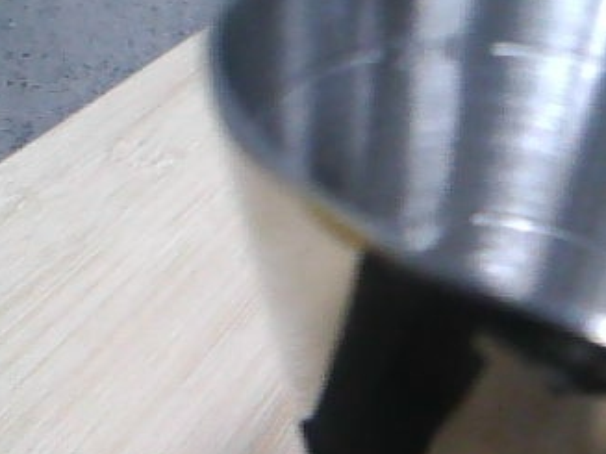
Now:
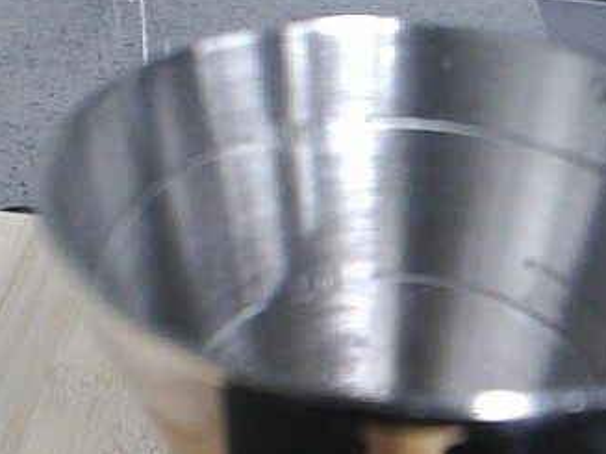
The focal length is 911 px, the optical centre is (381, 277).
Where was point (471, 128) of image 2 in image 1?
moved
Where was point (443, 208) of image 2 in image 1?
moved
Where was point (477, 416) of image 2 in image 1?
moved
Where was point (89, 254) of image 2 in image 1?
moved
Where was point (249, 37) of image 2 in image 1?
moved
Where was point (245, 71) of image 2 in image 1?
moved
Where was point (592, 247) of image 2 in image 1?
moved
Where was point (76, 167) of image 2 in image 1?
moved
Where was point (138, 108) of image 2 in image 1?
moved
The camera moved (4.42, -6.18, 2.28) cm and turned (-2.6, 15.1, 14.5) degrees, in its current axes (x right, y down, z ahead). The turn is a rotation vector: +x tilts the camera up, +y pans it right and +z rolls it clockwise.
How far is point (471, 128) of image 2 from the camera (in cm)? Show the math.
Match in image 1: it moved, so can't triangulate
Depth ≈ 11.0 cm
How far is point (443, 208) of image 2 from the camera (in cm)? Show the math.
Match in image 1: it moved, so can't triangulate
Depth ≈ 11.5 cm
